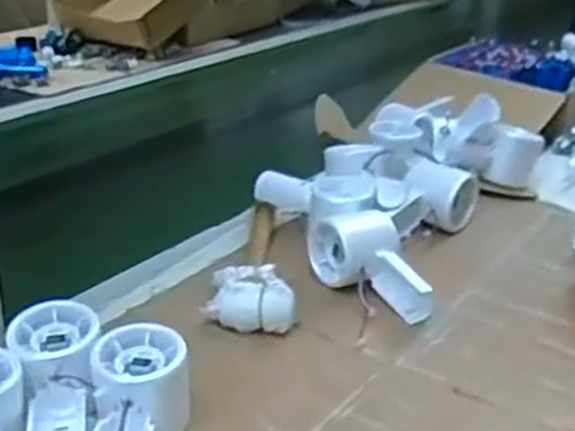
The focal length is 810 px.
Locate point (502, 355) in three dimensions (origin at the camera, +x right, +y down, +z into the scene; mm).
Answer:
(163, 106, 621)

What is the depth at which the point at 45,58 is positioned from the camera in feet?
4.367

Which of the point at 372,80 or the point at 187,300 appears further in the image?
the point at 372,80

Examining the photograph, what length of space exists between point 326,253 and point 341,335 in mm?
90

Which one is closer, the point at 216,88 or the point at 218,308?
the point at 218,308

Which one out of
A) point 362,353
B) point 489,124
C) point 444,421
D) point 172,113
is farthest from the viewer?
point 172,113

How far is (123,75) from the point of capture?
1298 mm

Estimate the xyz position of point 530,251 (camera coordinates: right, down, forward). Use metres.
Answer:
(0.233, 0.034, 0.788)

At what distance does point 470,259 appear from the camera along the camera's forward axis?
75.8 cm

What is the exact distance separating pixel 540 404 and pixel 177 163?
1.282 metres

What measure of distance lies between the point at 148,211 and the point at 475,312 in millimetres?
1134

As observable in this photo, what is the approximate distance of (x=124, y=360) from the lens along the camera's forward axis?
50.3 cm

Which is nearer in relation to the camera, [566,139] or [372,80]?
[566,139]

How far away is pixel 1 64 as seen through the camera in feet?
4.221

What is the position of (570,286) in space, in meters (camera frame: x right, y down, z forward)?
(0.250, 0.062, 0.728)

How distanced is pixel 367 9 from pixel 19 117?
3.076 feet

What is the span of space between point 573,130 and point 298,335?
58.2 centimetres

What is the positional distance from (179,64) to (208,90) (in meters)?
0.440

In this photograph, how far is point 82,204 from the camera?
163.1 cm

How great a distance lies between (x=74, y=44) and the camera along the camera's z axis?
1.372 m

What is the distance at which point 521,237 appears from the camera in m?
0.810

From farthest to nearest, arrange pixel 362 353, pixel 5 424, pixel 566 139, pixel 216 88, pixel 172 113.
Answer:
pixel 216 88 → pixel 172 113 → pixel 566 139 → pixel 362 353 → pixel 5 424

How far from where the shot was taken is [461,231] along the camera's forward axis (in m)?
0.803
